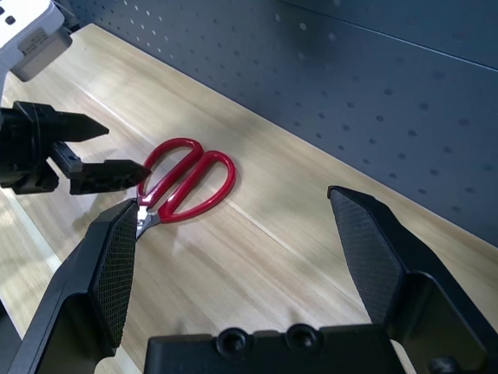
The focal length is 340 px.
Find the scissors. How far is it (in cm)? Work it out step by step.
Pixel: (198, 160)
Opposite edges: (137, 196), (230, 159)
Size in pixels = √((230 − 137)² + (196 − 159)²) = 100 px
Real size ≈ 8.8 cm
Distance = focal length × real size / size in pixels = 340 × 8.8 / 100 = 29.9 cm
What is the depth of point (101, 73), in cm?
41.4
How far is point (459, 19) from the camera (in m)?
0.164
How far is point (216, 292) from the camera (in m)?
0.252
